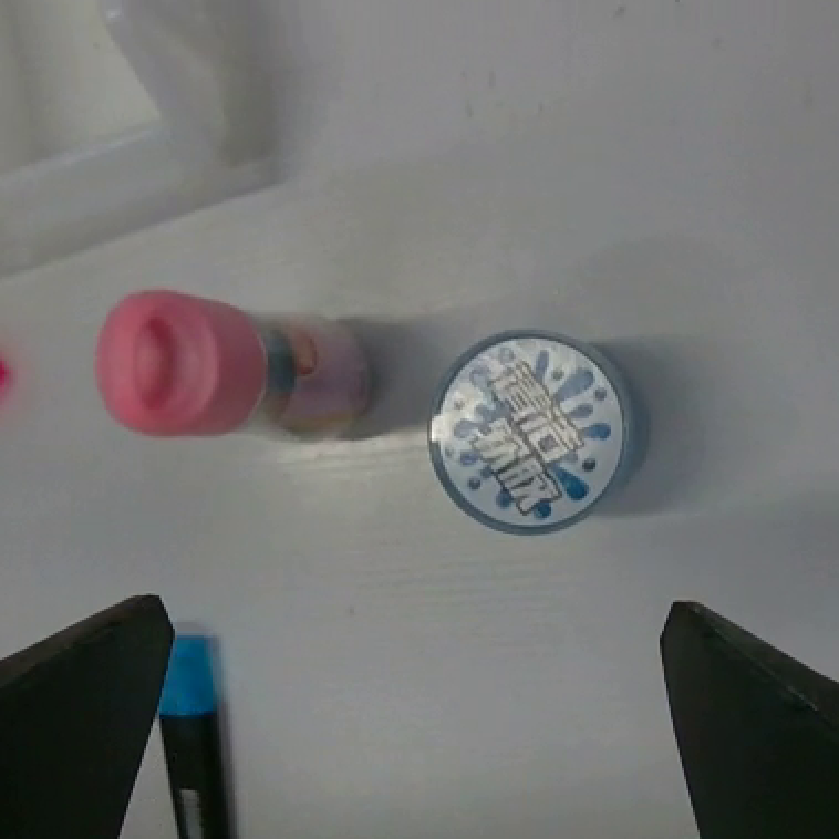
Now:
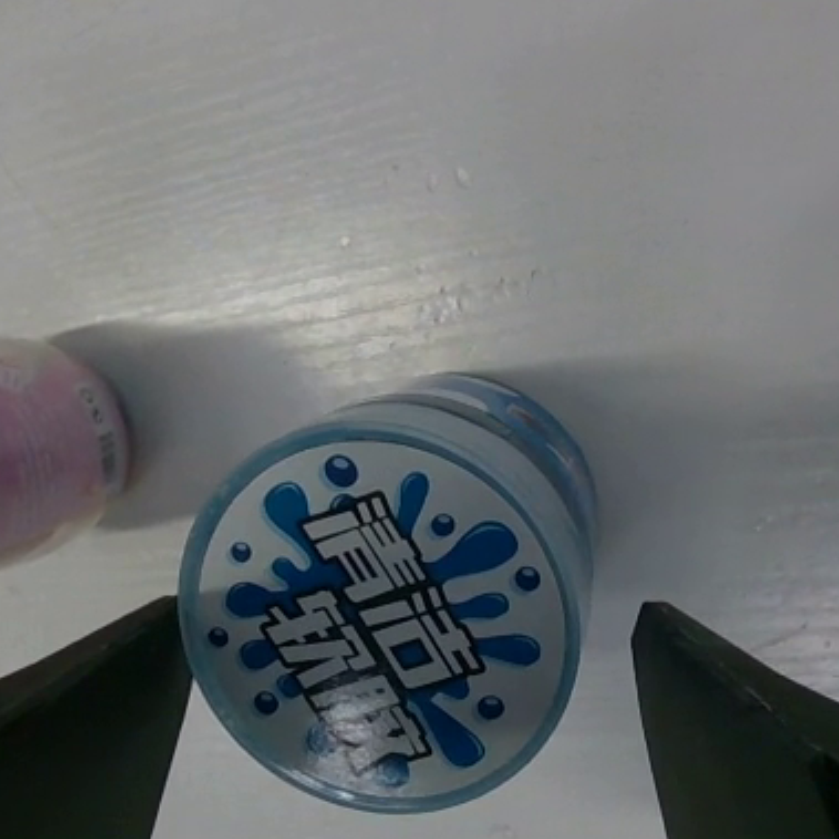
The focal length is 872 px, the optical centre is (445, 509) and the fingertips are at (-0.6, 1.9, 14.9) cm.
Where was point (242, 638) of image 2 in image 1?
[461, 450]
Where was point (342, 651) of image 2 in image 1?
[512, 448]
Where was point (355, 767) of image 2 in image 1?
[522, 510]
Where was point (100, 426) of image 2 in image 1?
[360, 366]
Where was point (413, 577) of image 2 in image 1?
[545, 403]
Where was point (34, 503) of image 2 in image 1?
[331, 397]
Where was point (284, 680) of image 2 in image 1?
[483, 469]
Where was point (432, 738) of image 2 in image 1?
[561, 486]
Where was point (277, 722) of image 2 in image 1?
[481, 492]
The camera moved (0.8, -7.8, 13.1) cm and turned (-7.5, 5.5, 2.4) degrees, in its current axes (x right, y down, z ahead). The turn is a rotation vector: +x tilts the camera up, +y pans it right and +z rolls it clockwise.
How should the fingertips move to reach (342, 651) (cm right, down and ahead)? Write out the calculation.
In image 1: (512, 448)
Lens distortion: small
Without the rotation = (512, 448) rotated by (7.5, -5.5, -2.4) degrees = (423, 331)
Shift in y = 331 − 651 = -320 px
Pixels from centre = 331 − 509 = -178 px
Depth = (focal length × move down − pixels from centre × move ahead) / shift = (872 × (-7.8) − (-178) × 13.1) / (-320) = (-6801.6 − (-2331.8)) / (-320) = -4469.8 / (-320) = 14.0 cm
Right of the camera = (x − centre x) × depth / focal length = (342 − 445) × 14.0 / 872 = -1.7 cm
Down from the camera = (y − centre y) × depth / focal length = (651 − 509) × 14.0 / 872 = 2.3 cm
Offset = (right, down, depth) − fingertips = (-1.7, 2.3, 14.0) − (-0.6, 1.9, 14.9) = (-1.1, 0.4, -0.9) cm
Is that point where the fingertips would close? yes
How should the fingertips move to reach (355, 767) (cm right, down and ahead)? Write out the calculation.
In image 1: (522, 510)
Lens distortion: small
Without the rotation = (522, 510) rotated by (7.5, -5.5, -2.4) degrees = (436, 394)
Shift in y = 394 − 767 = -373 px
Pixels from centre = 394 − 509 = -115 px
Depth = (focal length × move down − pixels from centre × move ahead) / shift = (872 × (-7.8) − (-115) × 13.1) / (-373) = (-6801.6 − (-1506.5)) / (-373) = -5295.1 / (-373) = 14.2 cm
Right of the camera = (x − centre x) × depth / focal length = (355 − 445) × 14.2 / 872 = -1.5 cm
Down from the camera = (y − centre y) × depth / focal length = (767 − 509) × 14.2 / 872 = 4.2 cm
Offset = (right, down, depth) − fingertips = (-1.5, 4.2, 14.2) − (-0.6, 1.9, 14.9) = (-0.9, 2.3, -0.7) cm
Is that point where the fingertips would close? yes
